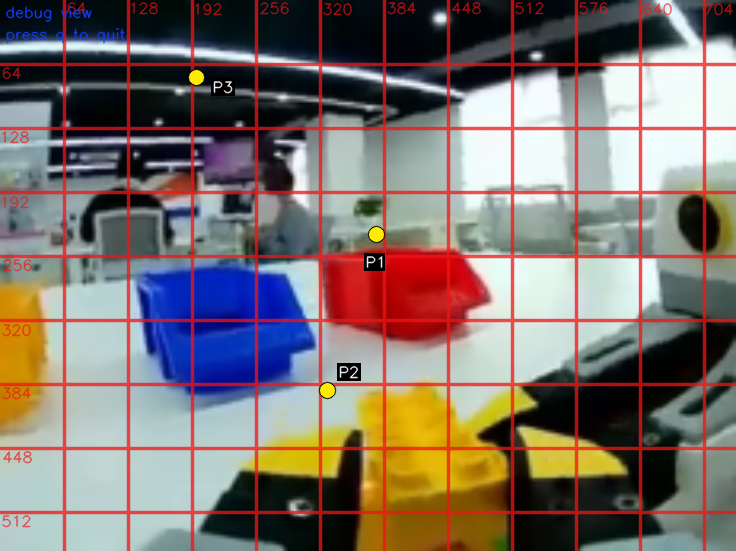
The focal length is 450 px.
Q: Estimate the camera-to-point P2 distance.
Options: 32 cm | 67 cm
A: 32 cm
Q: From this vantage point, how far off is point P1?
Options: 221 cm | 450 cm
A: 450 cm
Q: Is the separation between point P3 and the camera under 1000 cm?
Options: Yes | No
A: Yes
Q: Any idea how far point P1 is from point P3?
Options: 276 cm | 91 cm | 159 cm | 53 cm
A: 276 cm
